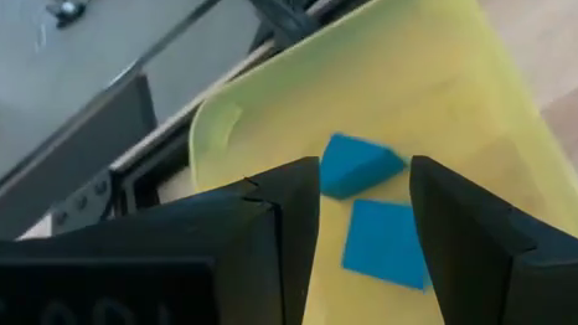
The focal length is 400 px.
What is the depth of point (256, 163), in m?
0.208
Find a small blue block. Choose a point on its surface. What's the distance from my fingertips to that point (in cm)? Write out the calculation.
Where the fingertips would meet: pixel (365, 176), depth: about 11.0 cm
Small blue block: pixel (382, 254), depth: about 16.5 cm
Ahead = object depth - fingertip depth = 16.5 - 11.0 = 5.5 cm
Right of the fingertips: about 1.2 cm
Down from the fingertips: about 4.2 cm
Total distance = sqrt(ahead^2 + right^2 + down^2) = sqrt(5.5^2 + 1.2^2 + 4.2^2) = 7.0 cm
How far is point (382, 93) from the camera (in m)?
0.207
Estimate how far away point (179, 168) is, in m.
0.268
